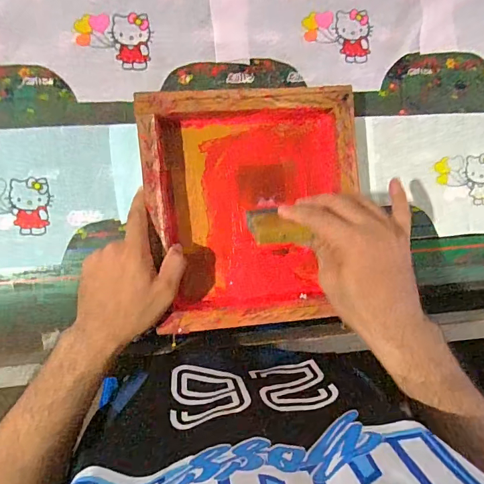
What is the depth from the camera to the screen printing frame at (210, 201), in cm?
45.8
